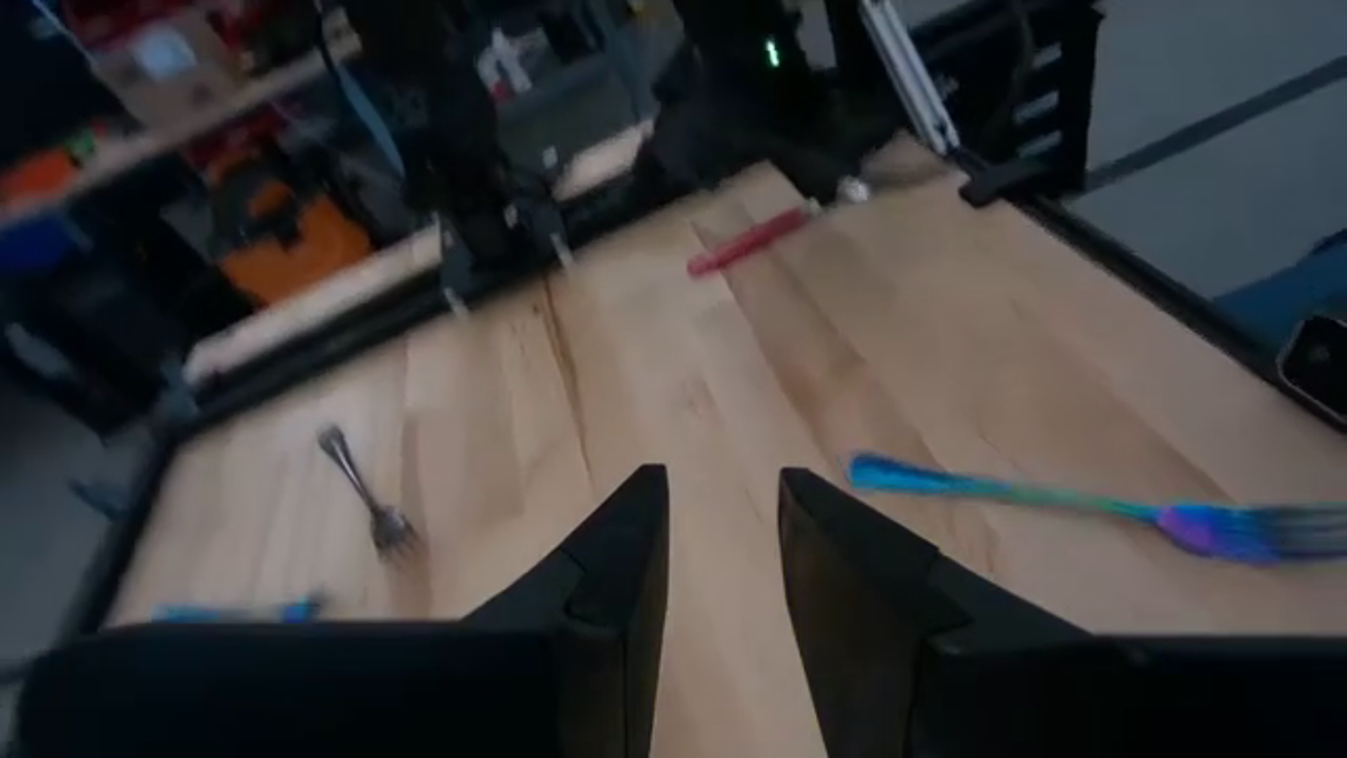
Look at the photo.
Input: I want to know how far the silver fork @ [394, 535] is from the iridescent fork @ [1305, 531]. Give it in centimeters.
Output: Approx. 48.0 centimetres.
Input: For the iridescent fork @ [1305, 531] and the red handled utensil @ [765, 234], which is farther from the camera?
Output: The red handled utensil.
